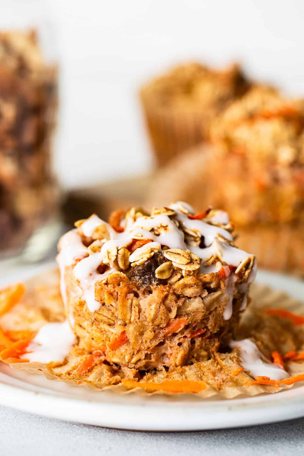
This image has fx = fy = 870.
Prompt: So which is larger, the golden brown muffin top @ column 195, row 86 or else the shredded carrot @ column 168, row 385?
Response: The golden brown muffin top.

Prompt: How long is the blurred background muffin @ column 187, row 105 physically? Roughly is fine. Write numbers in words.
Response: Eight centimetres.

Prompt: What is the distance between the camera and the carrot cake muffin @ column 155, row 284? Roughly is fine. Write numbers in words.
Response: Twenty-six centimetres.

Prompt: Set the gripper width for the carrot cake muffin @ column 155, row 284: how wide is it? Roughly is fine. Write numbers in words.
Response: Six centimetres.

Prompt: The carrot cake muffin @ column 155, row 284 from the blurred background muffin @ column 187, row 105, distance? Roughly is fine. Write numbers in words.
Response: Thirty-five centimetres.

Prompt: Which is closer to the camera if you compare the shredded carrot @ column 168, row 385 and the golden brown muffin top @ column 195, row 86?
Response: The shredded carrot.

